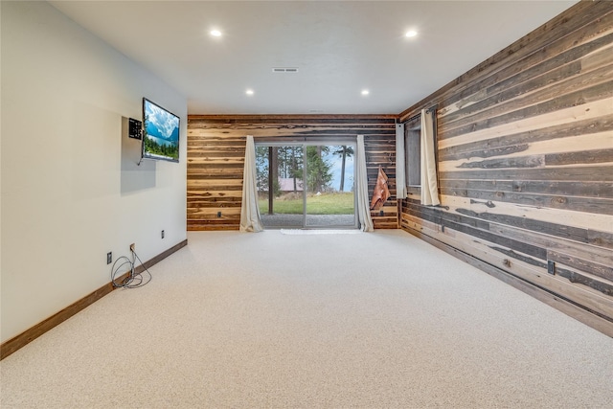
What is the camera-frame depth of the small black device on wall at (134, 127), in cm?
300.0
